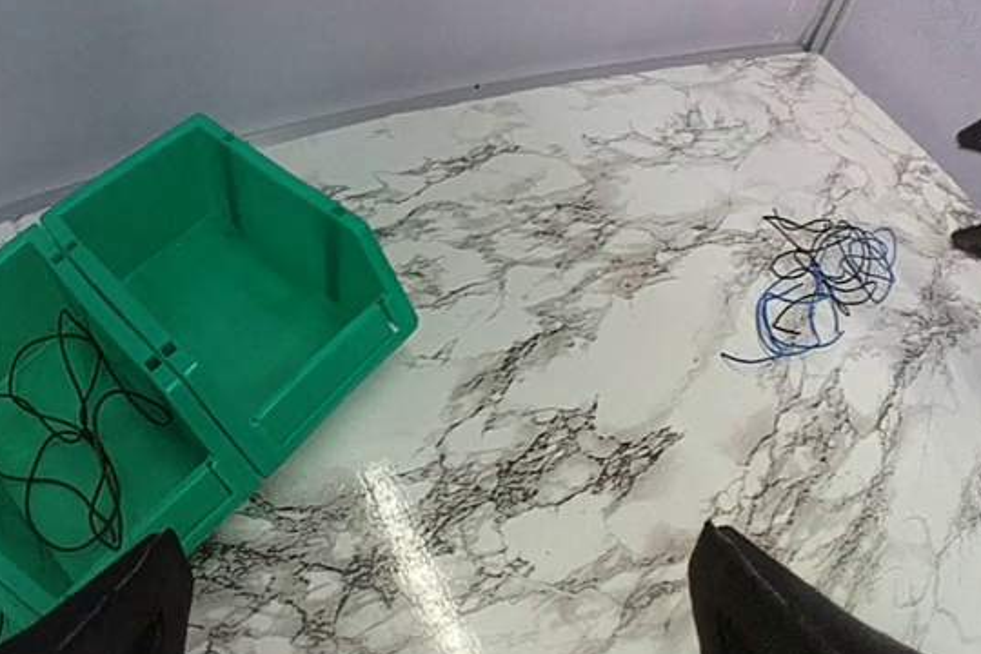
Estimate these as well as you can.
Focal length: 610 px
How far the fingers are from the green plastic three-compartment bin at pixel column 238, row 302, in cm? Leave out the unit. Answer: 29.5
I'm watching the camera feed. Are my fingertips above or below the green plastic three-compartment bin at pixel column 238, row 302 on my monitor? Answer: below
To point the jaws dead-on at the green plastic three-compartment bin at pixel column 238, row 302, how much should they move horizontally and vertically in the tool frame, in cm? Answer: left: 12.1 and down: 8.9
